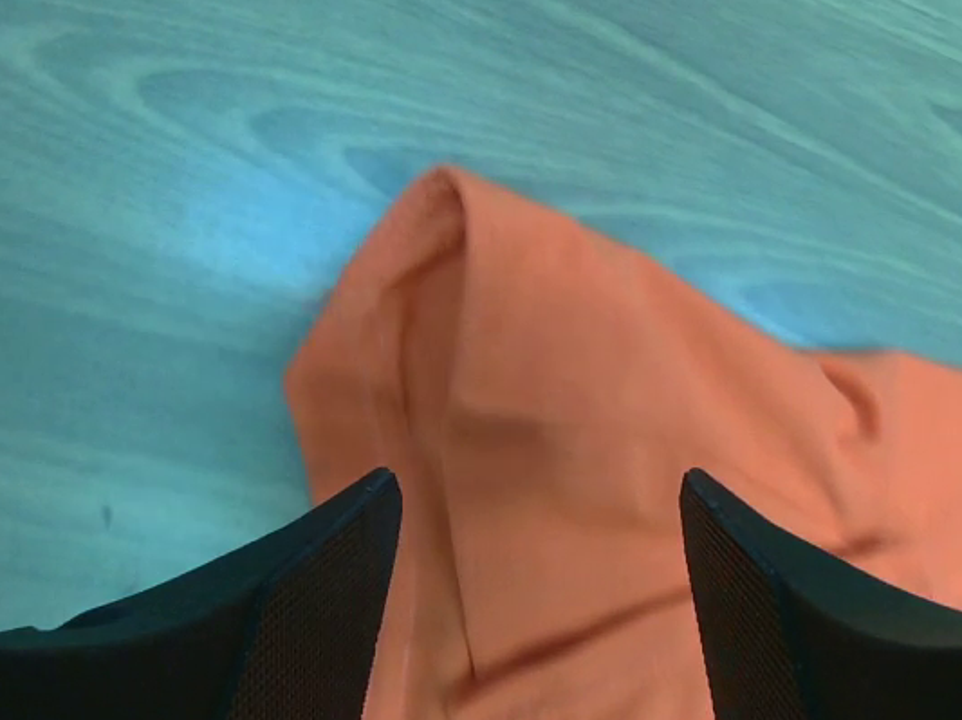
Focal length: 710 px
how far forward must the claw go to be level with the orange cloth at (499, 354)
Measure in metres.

Approx. 0.050 m.

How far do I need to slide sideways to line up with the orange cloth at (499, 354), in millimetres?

12 mm to the left.

